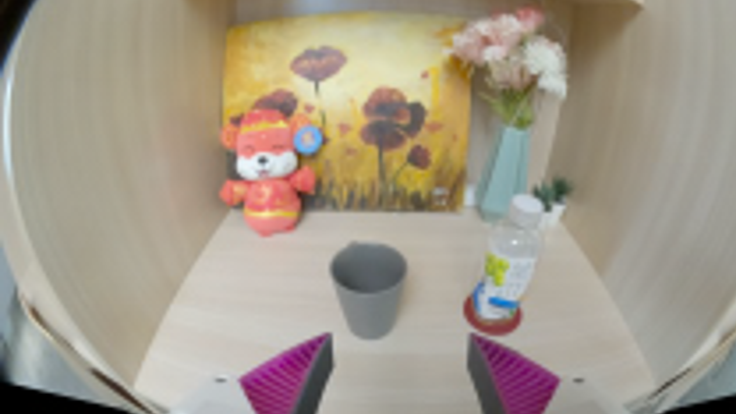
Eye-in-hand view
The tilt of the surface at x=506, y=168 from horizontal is 85 deg.
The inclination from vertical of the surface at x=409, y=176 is 11 deg.
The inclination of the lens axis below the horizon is 31 deg.
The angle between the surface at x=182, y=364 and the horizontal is 0 deg.
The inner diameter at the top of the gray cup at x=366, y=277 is 8 cm.
